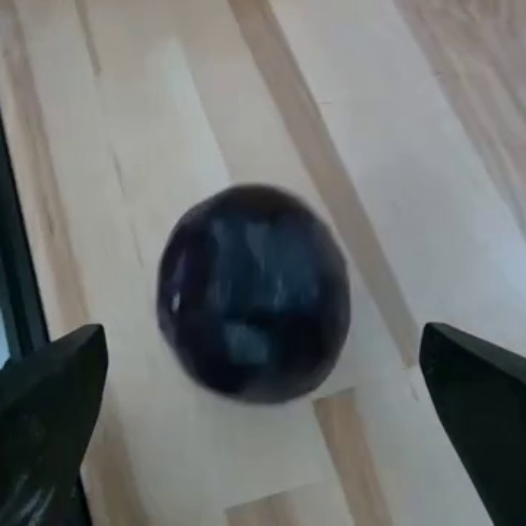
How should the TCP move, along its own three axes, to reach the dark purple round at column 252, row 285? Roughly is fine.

The fingertips need to go 0.00 m to the left, 0.01 m up and 0.02 m forward.

